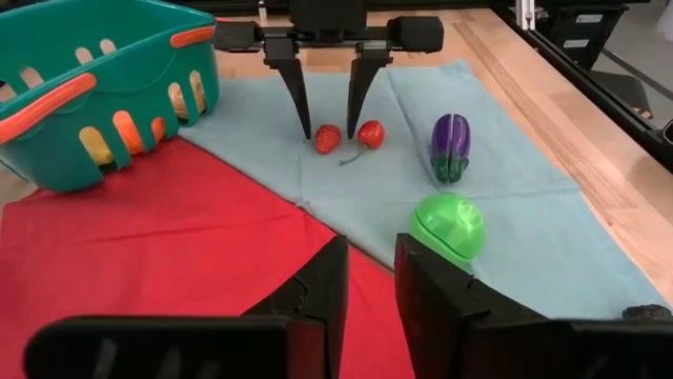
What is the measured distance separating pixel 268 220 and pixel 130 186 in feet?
0.42

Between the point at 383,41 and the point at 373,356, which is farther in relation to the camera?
the point at 383,41

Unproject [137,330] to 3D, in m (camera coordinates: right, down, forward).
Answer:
(-0.021, 0.014, 0.035)

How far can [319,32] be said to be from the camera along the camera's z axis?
0.901 feet

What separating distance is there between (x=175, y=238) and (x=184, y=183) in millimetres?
60

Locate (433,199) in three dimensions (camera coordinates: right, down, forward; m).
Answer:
(0.062, 0.004, 0.223)

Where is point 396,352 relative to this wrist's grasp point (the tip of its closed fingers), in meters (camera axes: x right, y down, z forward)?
(0.021, 0.067, 0.074)

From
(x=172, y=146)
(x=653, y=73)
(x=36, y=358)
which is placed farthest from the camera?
(x=653, y=73)

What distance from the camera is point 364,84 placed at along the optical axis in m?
0.29

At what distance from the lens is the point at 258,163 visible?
30.2cm

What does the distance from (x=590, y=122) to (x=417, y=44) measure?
222mm

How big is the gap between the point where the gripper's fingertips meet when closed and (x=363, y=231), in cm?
13.6

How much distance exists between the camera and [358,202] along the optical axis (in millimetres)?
270

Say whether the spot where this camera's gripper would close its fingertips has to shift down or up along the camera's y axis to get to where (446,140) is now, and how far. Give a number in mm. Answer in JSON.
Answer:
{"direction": "up", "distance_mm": 64}

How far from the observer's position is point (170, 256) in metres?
0.23

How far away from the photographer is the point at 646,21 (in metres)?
2.76

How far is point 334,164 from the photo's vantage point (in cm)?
30.5

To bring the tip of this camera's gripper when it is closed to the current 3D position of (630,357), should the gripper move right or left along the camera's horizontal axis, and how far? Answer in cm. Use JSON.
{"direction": "right", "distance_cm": 2.1}

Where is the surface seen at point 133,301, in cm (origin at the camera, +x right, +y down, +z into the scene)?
(-12.7, 6.7, 20.7)

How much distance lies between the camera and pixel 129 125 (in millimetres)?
279

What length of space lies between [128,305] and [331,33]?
241mm

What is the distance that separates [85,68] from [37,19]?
0.16 meters

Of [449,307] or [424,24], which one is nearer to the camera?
[449,307]

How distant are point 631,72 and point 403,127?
266.3cm

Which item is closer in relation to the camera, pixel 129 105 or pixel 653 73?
pixel 129 105

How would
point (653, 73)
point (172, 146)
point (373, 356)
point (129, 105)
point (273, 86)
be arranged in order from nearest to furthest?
point (373, 356)
point (129, 105)
point (172, 146)
point (273, 86)
point (653, 73)

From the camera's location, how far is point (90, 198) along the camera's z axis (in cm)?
27.3
